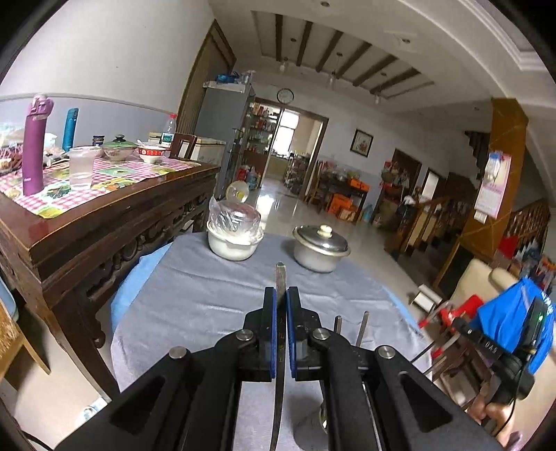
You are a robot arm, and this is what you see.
Question: How far back from the lens is the spot at column 436, row 216?
Answer: 2.82 m

Question: The spot at column 330, row 181 is it farther from camera than the spot at column 148, row 230? Reply YES or NO.
Answer: YES

Question: depth of the spot at column 199, row 376
Answer: 0.06 m

Question: I'm wondering how far the spot at column 148, row 230 is from the spot at column 326, row 203.
Answer: 4.39 m

Question: Does the spot at column 326, row 203 fall at a range of less than 10 m from the camera? Reply YES or NO.
Answer: YES

Question: Please determine how far apart the spot at column 436, row 216 and the spot at column 334, row 106 are.
Answer: 3.20 m

Question: Determine the distance from the spot at column 330, row 181 to the spot at column 199, row 376.
Answer: 4.47 m

